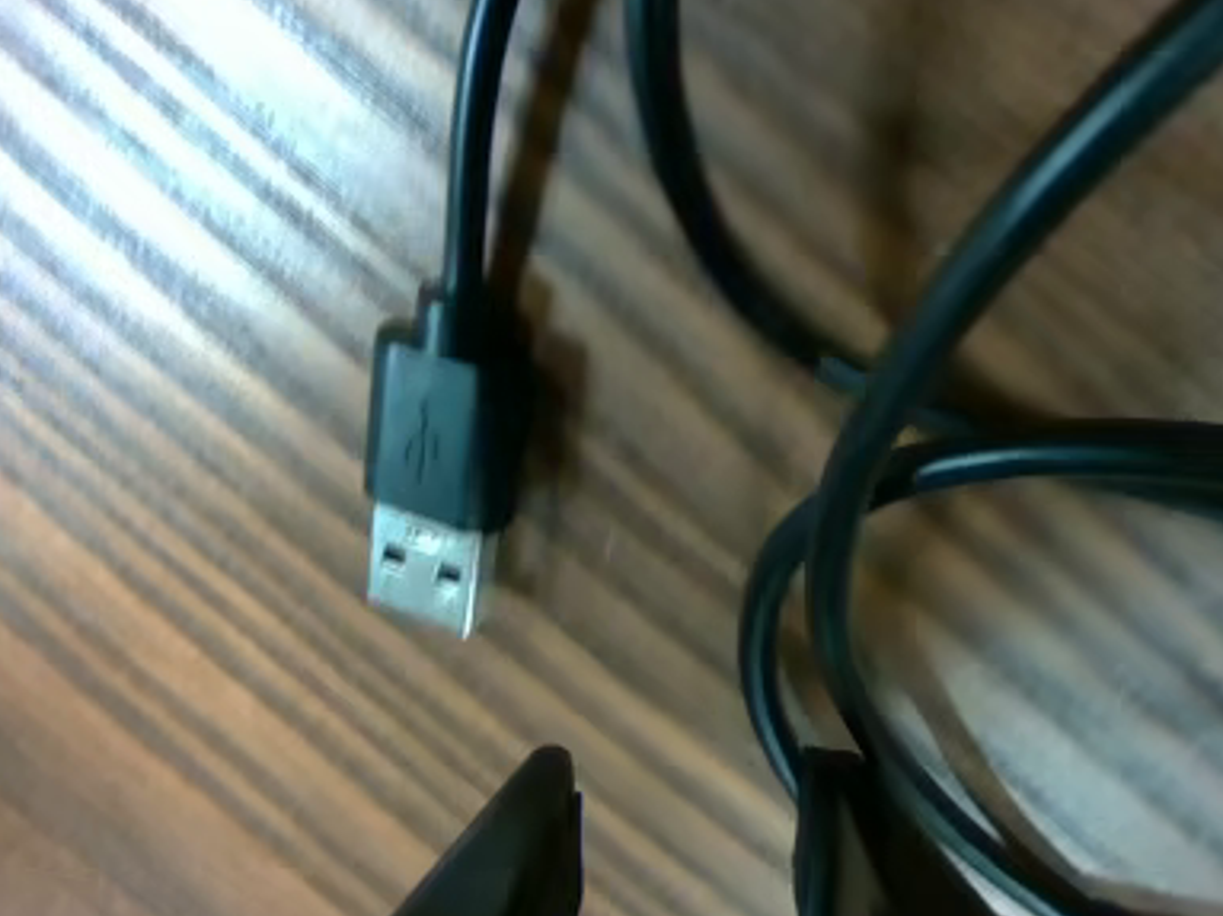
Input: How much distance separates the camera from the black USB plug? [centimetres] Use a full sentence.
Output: The black USB plug lies at roughly 9.3 cm from the camera.
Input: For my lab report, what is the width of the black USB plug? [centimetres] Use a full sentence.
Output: The span of the black USB plug from edge to edge is 1.5 cm.
